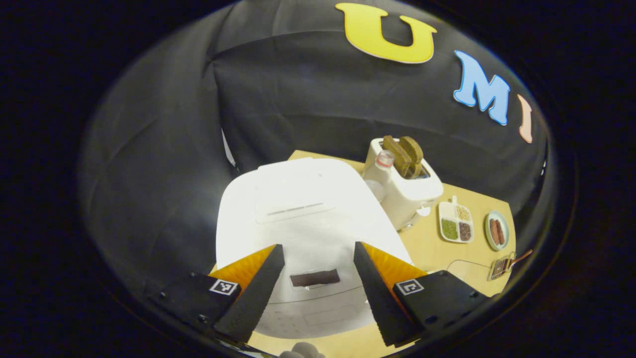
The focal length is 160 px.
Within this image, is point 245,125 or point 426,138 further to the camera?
point 245,125

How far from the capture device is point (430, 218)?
391mm

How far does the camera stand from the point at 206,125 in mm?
421

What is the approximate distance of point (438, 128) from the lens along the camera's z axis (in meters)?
0.318

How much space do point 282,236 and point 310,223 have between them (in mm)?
39

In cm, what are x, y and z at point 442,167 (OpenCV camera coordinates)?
(40.7, -5.1, 40.7)

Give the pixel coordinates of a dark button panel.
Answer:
(315, 277)

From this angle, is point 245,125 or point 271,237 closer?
point 271,237

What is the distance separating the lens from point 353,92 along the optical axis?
320 mm

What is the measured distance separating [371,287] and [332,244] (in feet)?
0.276

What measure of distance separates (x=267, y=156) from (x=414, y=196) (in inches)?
19.53

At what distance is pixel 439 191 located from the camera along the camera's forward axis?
0.819 ft

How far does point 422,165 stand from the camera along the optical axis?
30.4 centimetres

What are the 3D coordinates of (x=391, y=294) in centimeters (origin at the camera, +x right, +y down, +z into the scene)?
(4.2, 7.4, 6.3)

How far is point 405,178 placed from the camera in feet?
0.984

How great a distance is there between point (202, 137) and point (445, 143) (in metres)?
0.789

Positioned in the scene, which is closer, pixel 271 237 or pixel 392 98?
pixel 271 237

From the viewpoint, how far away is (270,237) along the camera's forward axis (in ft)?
0.569

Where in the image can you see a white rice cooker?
[303,209]
